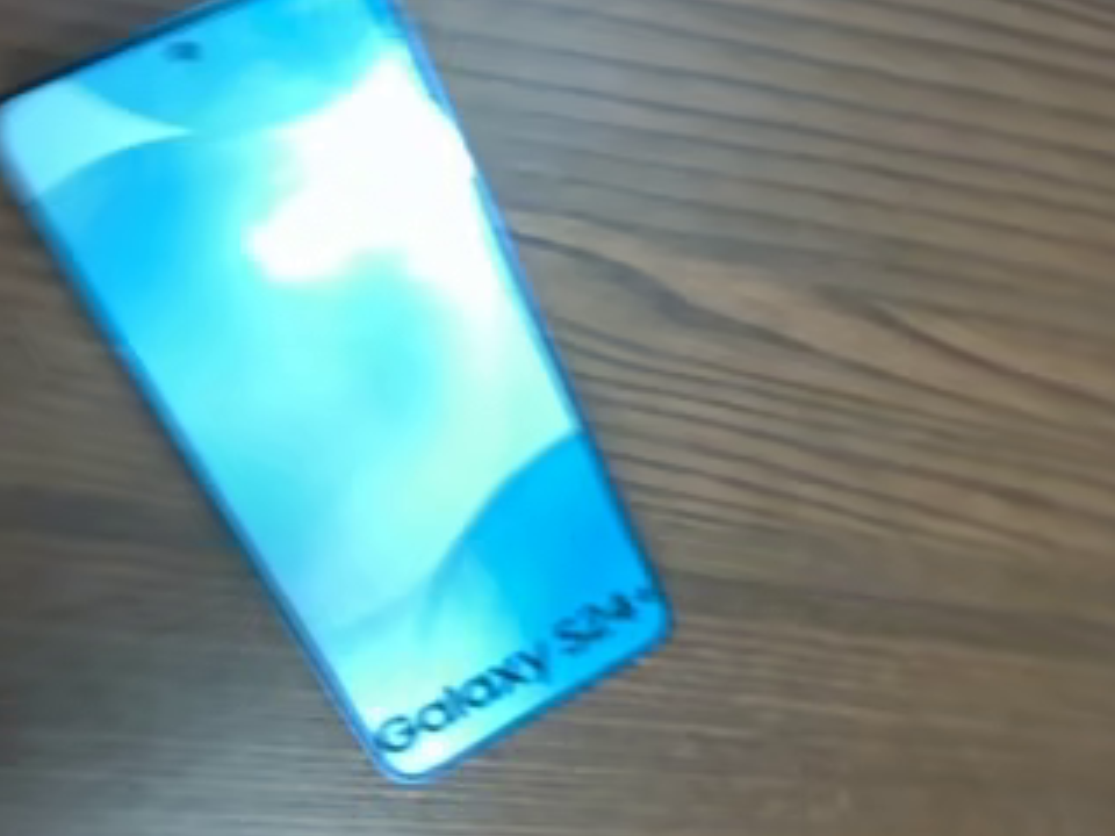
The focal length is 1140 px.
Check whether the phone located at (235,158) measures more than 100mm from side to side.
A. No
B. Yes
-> A. No
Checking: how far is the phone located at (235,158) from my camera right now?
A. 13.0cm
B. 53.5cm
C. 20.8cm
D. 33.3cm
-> C. 20.8cm
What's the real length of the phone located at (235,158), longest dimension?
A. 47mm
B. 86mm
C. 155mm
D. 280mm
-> C. 155mm
